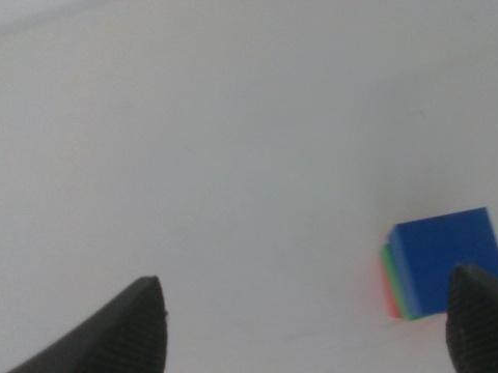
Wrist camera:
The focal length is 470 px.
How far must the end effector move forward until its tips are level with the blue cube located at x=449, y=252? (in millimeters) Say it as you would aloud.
One hundred twenty-one millimetres
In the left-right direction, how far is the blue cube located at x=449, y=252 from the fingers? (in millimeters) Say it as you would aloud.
Seventy-eight millimetres right
